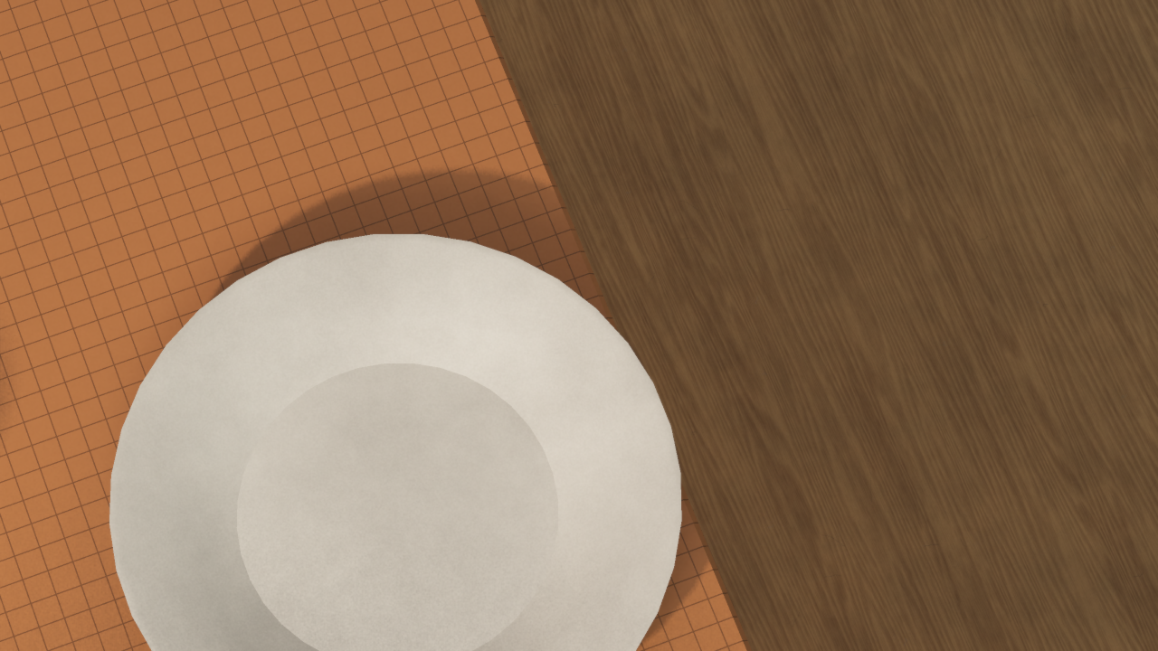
1. how far away is the surface at x=9, y=137 from the camera in this shot
(in m) Roughly is fine. Tell me briefly.
Somewhere near 1.3 m.
2. What's the depth of the plate at x=395, y=463 in this frame in m? Roughly is fine. Tell me briefly.
The plate at x=395, y=463 sits about 1.3 m away.
3. please estimate depth for the surface at x=213, y=214
(in m) Roughly is fine. Tell me briefly.
1.3 m, roughly.
4. Depth estimate for the surface at x=142, y=540, please. (in m) Roughly is fine. Tell me briefly.
I'd say 1.2 m.
5. How far does the surface at x=6, y=381 lie from the point of view of this shot in m? Roughly is fine. Tell me briefly.
It's roughly 1.3 m from the lens.
6. Find the depth of the surface at x=172, y=534. (in m) Roughly is fine. Tell me briefly.
Depth: 1.2 m.
7. From the plate at x=395, y=463, how far is the surface at x=9, y=137 in m? Roughly is fine. Tell me briefly.
Best guess: 0.2 m.
